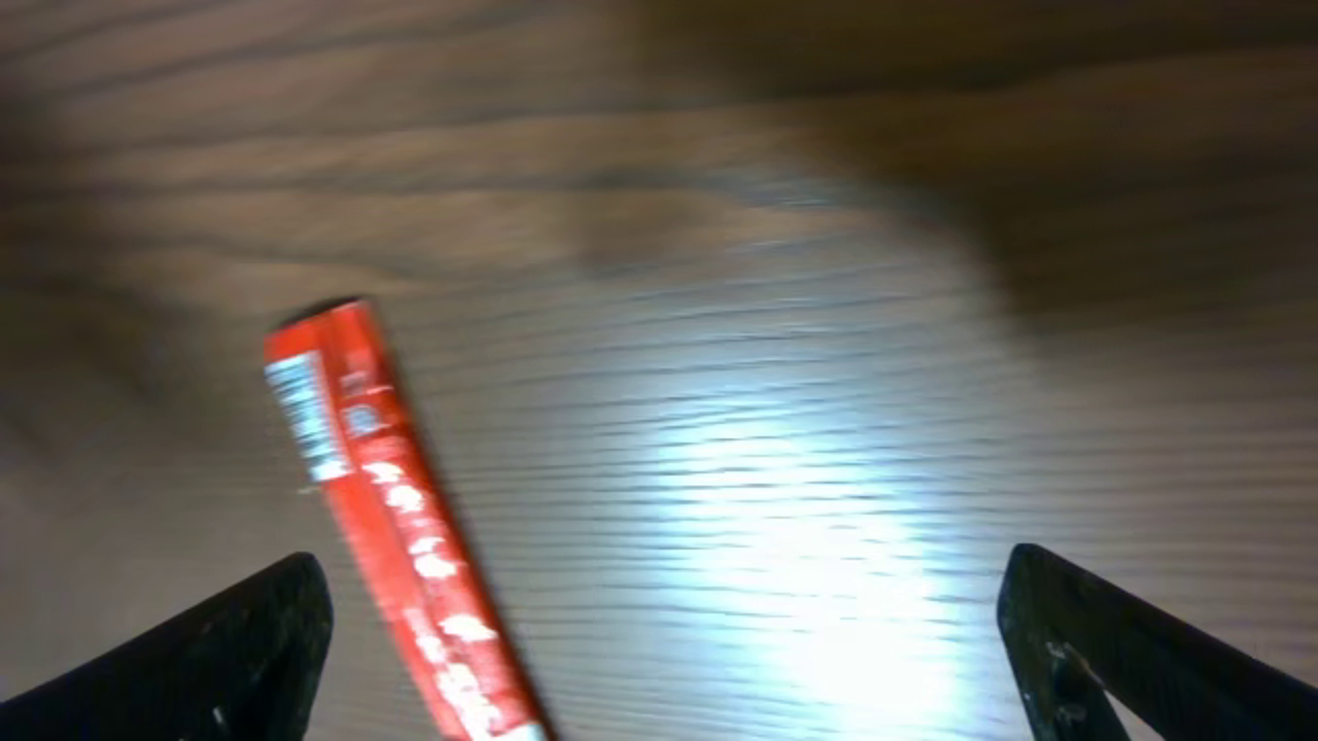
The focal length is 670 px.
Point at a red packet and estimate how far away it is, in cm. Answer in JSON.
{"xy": [332, 377], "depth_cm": 16.9}
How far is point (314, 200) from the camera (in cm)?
16.2
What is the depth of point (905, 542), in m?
0.144
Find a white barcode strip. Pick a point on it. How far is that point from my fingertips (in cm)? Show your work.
Where the fingertips would meet: pixel (651, 612), depth ≈ 9.5 cm
White barcode strip: pixel (291, 373), depth ≈ 17.2 cm
Ahead = object depth − fingertip depth = 17.2 − 9.5 = 7.7 cm
Right of the fingertips ≈ -9.3 cm
Down from the fingertips ≈ -3.3 cm
Straight-line distance = √(ahead² + right² + down²) = √(7.7² + (-9.3)² + (-3.3)²) = 12.5 cm
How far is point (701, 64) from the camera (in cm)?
12.7
